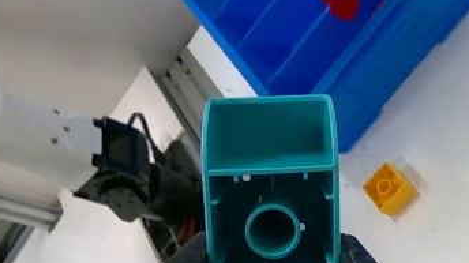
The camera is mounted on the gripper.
Going by the photo, to move the small orange brick near 391,187 to where the teal hollow-bottomed brick near 270,195 is, would you go right or left?
Options: right | left
left
Does the small orange brick near 391,187 have to move farther from or closer to the camera to get to the teal hollow-bottomed brick near 270,195?
Options: farther | closer
closer
Hey, can you tell me if the small orange brick near 391,187 is narrower than 9 centimeters?
Options: Yes | No
Yes
